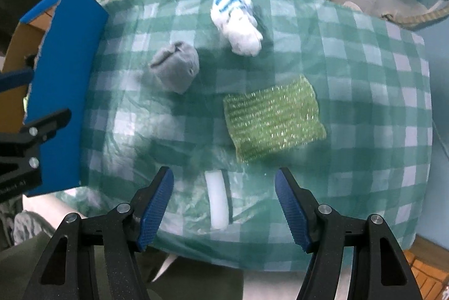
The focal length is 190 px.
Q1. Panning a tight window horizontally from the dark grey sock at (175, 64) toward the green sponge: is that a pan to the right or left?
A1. Right.

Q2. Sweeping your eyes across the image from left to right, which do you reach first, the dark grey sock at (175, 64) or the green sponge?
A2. The dark grey sock.

